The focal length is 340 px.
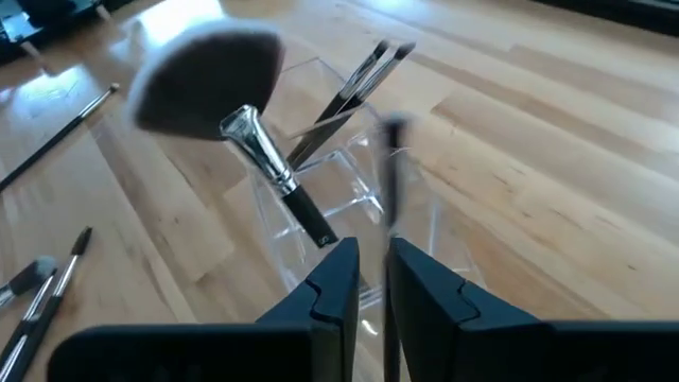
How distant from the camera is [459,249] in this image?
206mm

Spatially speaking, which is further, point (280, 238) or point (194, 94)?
point (280, 238)

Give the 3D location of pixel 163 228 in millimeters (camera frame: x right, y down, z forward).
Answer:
(-136, 27, 255)

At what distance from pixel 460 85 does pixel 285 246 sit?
0.197 m

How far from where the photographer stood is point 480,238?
0.209 m

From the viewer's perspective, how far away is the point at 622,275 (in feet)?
0.599

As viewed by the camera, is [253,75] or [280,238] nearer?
[253,75]

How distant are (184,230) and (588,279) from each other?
258 mm

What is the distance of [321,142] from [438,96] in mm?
126

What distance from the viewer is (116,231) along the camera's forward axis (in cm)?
26.1

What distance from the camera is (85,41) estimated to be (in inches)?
18.57

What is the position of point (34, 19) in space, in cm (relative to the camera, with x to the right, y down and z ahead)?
(-43.1, -23.8, 47.3)

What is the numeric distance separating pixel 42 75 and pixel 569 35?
1.962 ft

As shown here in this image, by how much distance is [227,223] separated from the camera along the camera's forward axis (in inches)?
9.75

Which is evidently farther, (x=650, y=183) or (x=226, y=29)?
(x=650, y=183)

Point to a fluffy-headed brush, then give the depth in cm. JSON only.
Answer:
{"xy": [207, 79], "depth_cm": 14.7}

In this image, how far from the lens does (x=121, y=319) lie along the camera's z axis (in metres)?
0.217

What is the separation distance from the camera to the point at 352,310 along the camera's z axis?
0.249 ft
